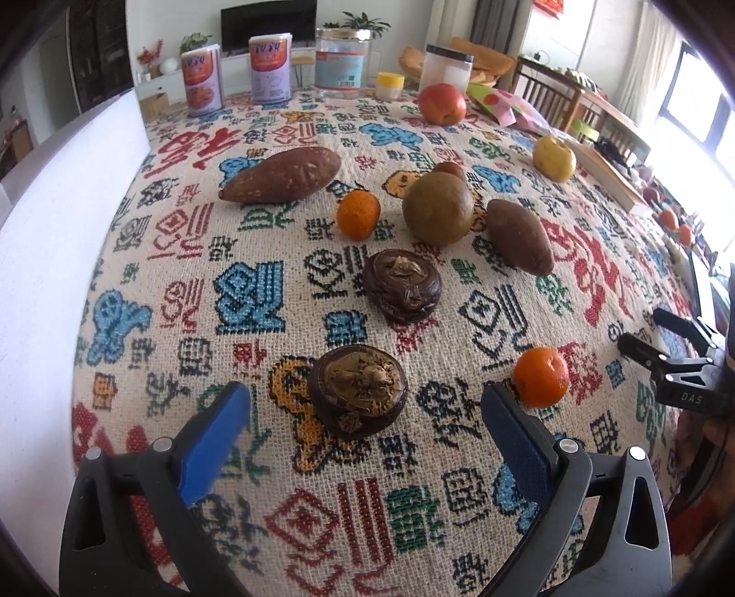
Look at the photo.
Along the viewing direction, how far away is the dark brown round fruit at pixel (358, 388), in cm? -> 10.7 centimetres
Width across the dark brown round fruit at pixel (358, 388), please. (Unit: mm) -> 41 millimetres
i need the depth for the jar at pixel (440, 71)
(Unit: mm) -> 344 millimetres
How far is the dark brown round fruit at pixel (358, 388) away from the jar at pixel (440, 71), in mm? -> 502 millimetres
